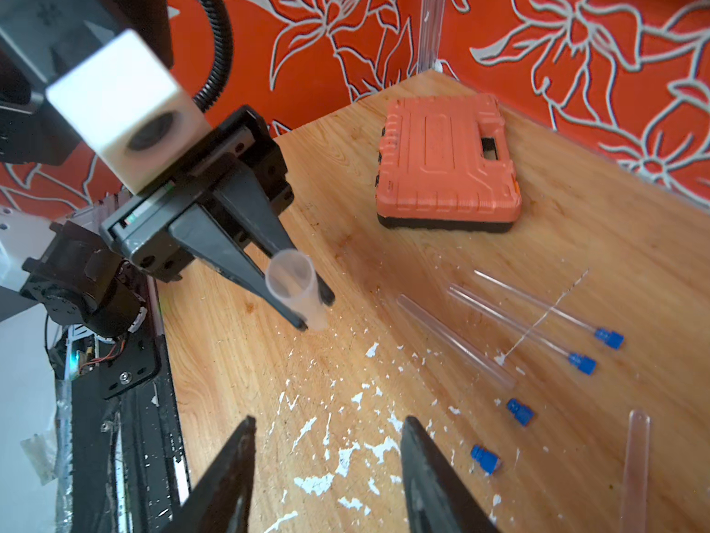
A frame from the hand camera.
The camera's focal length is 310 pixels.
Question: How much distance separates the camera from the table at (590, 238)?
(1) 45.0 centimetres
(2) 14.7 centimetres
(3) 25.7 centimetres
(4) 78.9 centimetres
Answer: (1)

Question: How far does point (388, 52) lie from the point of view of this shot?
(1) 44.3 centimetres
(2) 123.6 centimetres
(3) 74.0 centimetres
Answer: (3)

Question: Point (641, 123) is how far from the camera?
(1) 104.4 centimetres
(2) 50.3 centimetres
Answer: (2)

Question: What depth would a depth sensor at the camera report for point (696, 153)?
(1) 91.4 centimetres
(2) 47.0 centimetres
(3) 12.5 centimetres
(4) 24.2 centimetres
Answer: (2)

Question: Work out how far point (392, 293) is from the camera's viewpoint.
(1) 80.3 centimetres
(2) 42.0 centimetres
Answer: (2)

